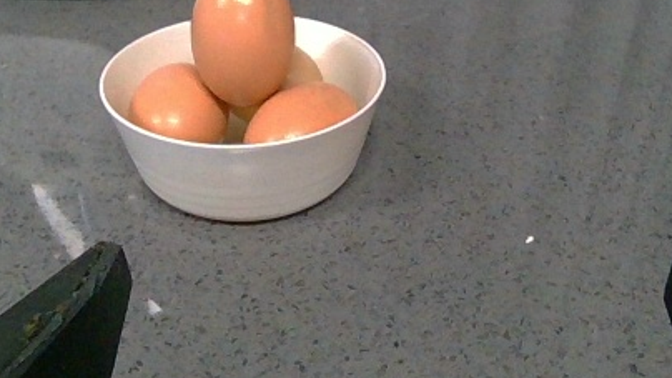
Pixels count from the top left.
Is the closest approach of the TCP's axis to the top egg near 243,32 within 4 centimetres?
no
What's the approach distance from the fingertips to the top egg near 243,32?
~17 centimetres
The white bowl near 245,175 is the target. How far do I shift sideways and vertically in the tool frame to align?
left by 4 centimetres, down by 7 centimetres
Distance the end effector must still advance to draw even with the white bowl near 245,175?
~12 centimetres
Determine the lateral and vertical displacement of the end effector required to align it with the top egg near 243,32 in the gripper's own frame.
left by 4 centimetres, down by 3 centimetres
